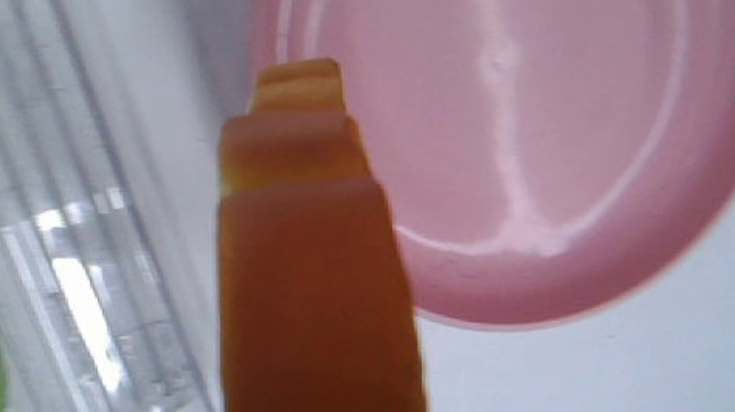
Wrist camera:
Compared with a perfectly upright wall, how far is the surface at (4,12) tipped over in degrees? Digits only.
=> 90
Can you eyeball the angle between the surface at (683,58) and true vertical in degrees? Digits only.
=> 74
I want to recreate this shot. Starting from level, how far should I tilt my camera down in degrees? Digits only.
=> 74
